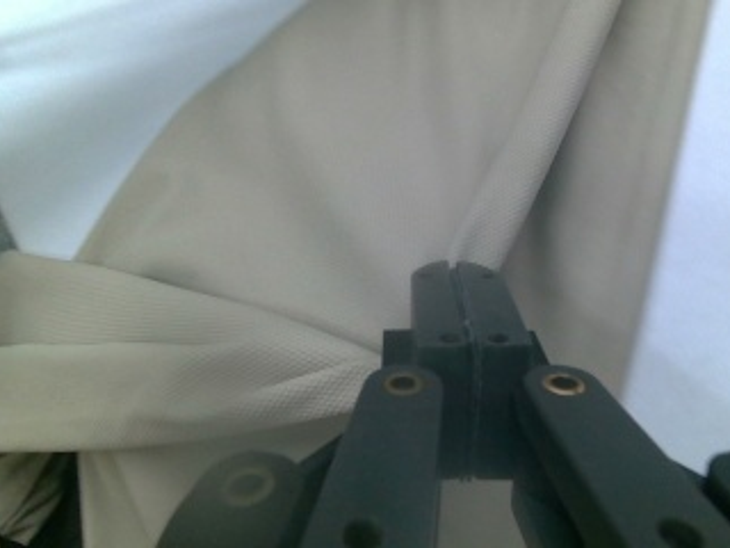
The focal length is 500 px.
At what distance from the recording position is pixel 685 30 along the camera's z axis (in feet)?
0.631

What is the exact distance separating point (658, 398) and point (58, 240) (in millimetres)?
226

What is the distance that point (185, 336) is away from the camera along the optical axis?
0.528 ft

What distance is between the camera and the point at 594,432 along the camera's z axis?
0.060 meters

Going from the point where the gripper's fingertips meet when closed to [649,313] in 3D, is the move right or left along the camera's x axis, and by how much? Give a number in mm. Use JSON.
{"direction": "right", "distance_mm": 63}

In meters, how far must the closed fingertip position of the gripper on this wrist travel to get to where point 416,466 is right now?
0.058

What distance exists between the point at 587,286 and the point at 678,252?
3.0 centimetres

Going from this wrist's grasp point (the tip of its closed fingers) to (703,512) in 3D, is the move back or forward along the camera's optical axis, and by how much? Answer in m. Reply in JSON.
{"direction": "back", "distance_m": 0.065}

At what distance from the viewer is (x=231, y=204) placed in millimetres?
192

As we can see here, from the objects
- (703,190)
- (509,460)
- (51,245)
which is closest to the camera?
(509,460)

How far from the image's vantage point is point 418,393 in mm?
69

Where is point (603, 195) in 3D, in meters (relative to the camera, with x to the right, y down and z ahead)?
(0.080, -0.026, 0.160)

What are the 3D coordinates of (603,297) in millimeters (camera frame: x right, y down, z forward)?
(71, 7, 141)

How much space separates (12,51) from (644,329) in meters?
0.374

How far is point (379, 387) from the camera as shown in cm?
7.1

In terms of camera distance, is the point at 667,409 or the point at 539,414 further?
the point at 667,409

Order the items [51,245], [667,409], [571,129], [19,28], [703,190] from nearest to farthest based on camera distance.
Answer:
[667,409] → [703,190] → [571,129] → [51,245] → [19,28]

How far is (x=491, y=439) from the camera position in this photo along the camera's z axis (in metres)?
0.079

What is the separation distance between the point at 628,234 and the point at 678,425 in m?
0.060

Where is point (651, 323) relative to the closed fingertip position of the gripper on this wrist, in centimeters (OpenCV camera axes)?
(6.3, 0.5, 2.2)

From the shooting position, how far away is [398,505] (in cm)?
5.1

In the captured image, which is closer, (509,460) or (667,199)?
(509,460)

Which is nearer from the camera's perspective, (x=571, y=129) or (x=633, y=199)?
(x=633, y=199)

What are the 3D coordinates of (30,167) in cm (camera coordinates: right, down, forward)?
(-15.7, -5.0, 24.6)

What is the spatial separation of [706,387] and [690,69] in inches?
5.08

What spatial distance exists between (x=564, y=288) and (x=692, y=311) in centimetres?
3.5

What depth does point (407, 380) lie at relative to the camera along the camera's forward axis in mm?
73
